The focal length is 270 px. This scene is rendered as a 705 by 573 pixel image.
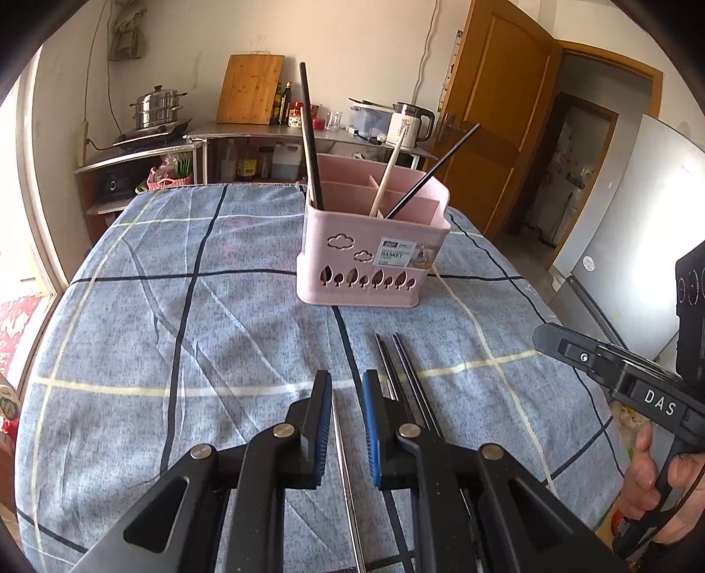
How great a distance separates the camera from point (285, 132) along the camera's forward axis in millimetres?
1033

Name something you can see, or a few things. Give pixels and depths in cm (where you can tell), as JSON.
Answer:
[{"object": "thin silver chopstick", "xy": [339, 446], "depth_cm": 19.1}, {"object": "fridge", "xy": [638, 220]}, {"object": "pink utensil basket", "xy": [375, 260], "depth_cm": 27.3}, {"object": "blue checked cloth", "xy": [176, 308], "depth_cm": 24.6}, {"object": "wooden door", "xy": [498, 110], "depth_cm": 107.3}]

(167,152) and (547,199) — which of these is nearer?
(167,152)

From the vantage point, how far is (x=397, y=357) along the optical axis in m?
0.266

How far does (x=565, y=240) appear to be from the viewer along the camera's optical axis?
83.13 inches

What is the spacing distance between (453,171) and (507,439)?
1.541 metres

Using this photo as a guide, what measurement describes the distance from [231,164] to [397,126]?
2.953 feet

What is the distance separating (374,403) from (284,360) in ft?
0.517

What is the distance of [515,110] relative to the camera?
107.1cm

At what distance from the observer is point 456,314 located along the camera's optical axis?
12.76 inches

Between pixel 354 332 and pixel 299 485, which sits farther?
pixel 354 332

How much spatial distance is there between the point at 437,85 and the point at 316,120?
857mm

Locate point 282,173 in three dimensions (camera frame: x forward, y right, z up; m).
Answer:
(1.370, -0.380, 0.770)

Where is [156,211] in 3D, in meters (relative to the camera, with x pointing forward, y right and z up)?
(0.382, -0.355, 0.179)

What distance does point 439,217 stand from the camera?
0.281 m

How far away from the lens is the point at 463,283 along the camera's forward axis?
0.389 m

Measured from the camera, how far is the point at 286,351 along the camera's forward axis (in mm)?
243

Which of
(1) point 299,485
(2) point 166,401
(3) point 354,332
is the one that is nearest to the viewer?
(1) point 299,485
